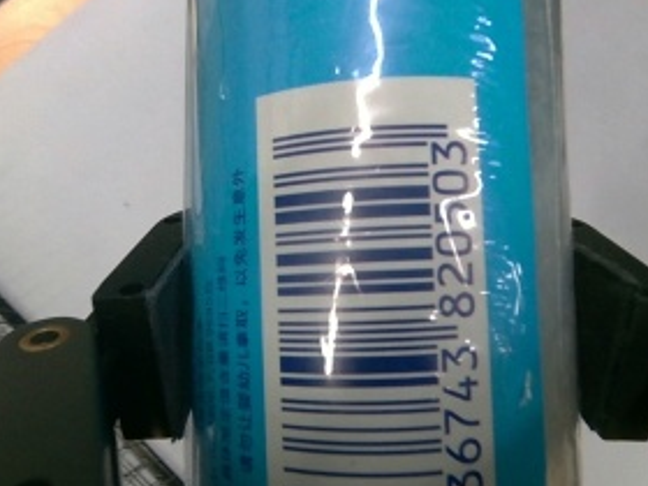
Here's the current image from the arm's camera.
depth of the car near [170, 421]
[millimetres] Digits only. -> Not in view.
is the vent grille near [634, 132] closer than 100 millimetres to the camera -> Vent grille not found.
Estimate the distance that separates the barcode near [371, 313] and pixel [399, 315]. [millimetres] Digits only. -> 4
